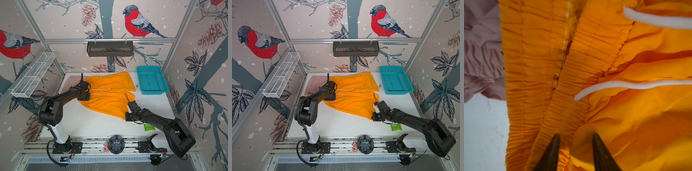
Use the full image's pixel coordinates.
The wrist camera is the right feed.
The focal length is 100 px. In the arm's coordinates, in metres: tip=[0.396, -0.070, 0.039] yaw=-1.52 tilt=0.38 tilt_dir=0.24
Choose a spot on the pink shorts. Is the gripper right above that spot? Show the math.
Pink shorts: pixel (469, 51)
Spot straight below the gripper: (575, 138)
Gap right in the image ≈ -0.091 m
Gap up in the image ≈ 0.078 m
Image right, in the arm's axes = (cos(yaw), sin(yaw)) = (cos(-1.52), sin(-1.52)) = (0.051, -0.999)
Image up, in the arm's axes = (-sin(yaw), cos(yaw)) = (0.999, 0.051)
Move = gap right × image right + gap up × image up = -0.091 × (0.051, -0.999) + 0.078 × (0.999, 0.051) = (0.073, 0.095) m
Goal = tip + move = (0.396, -0.070) + (0.073, 0.095) = (0.469, 0.025) m
Length of the move = √(0.073² + 0.095²) = 0.120 m
Lined up (within 0.02 m)? 0.120 ≥ 0.02, so no
